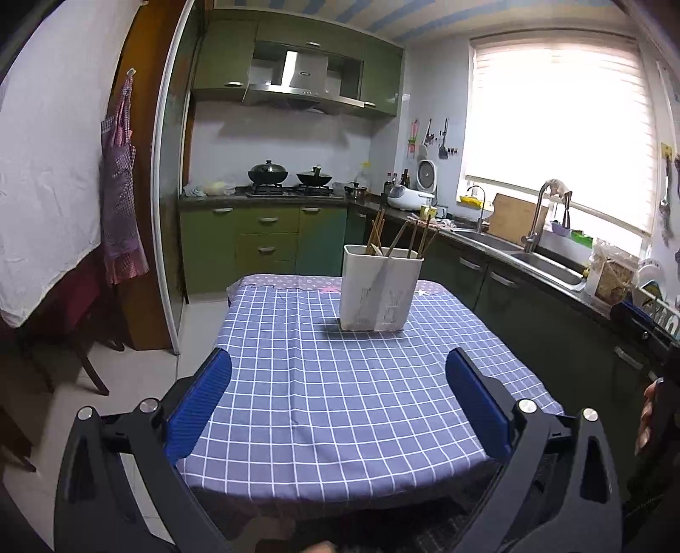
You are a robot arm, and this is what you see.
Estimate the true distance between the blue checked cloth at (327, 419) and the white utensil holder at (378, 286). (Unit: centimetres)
25.5cm
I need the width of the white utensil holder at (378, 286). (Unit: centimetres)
14.0cm
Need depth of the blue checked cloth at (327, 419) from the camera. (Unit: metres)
0.309m
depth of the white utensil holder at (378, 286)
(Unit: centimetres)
47.6cm
